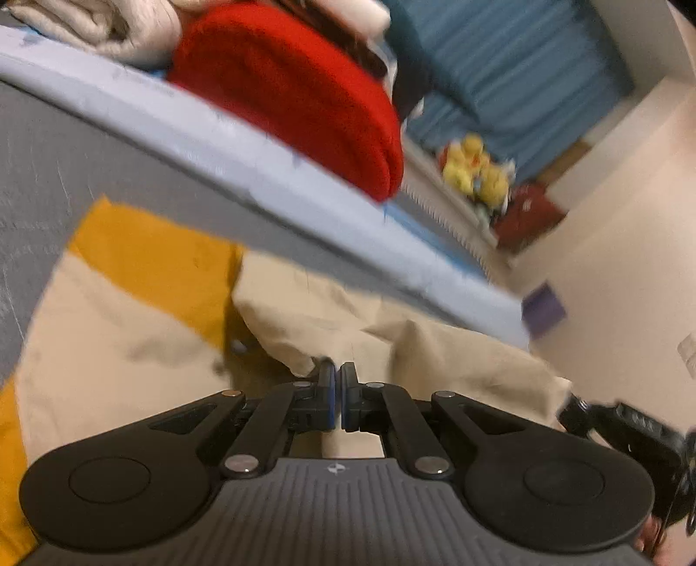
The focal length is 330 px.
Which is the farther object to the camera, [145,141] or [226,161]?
[226,161]

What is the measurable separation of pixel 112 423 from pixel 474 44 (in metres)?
2.085

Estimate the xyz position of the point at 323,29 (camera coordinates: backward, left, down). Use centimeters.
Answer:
(-49.4, 3.2, -52.9)

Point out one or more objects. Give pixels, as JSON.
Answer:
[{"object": "grey tabletop", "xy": [39, 173]}]

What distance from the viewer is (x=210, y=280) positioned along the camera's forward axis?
0.996 ft

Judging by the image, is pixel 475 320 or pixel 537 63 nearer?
pixel 475 320

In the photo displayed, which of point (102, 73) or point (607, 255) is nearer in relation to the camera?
point (102, 73)

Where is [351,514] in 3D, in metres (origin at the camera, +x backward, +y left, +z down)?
(-0.046, -0.002, 0.039)

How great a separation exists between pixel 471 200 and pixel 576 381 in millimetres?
972

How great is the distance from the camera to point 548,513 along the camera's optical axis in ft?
0.125

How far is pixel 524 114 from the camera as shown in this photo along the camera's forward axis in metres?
1.584

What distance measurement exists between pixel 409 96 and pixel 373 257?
1.564ft

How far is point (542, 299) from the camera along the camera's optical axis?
1299 mm

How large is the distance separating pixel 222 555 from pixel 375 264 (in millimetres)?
559

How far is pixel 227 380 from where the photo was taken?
245 millimetres

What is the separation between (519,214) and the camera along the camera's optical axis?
1392 millimetres

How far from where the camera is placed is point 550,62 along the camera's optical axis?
1.309 metres

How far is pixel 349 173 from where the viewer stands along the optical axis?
0.613 meters
